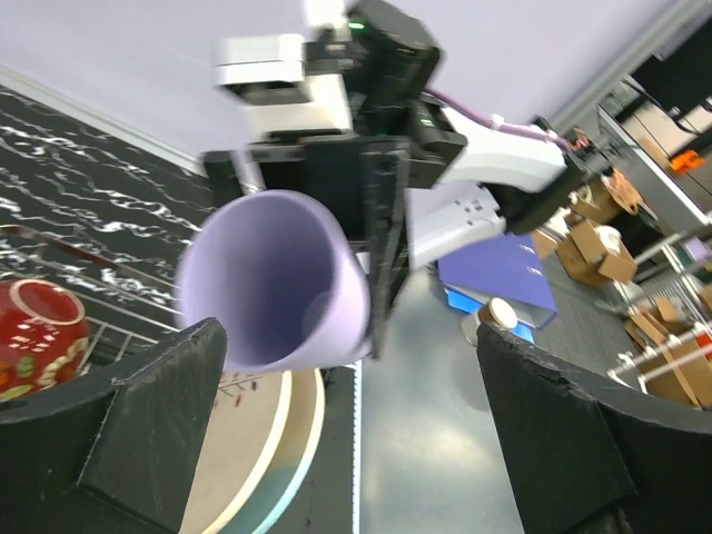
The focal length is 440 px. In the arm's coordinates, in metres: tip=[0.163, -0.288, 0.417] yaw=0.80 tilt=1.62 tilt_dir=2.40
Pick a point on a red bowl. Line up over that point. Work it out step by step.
Red bowl: pixel (42, 323)
Going straight down, the gripper lands: below the picture
Gap right in the picture ≈ -0.140 m
Gap up in the picture ≈ 0.126 m
Picture right, in the arm's axes = (cos(yaw), sin(yaw)) = (cos(0.80), sin(0.80)) = (0.697, 0.717)
Picture up, in the arm's axes = (-sin(yaw), cos(yaw)) = (-0.717, 0.697)
Move = gap right · picture right + gap up · picture up = -0.140 · (0.697, 0.717) + 0.126 · (-0.717, 0.697) = (-0.188, -0.013) m
Target = tip + move = (0.163, -0.288) + (-0.188, -0.013) = (-0.025, -0.301) m
Length of the move = √((-0.188)² + (-0.013)²) = 0.188 m
Lined up already (within 0.02 m)? 0.188 ≥ 0.02, so no
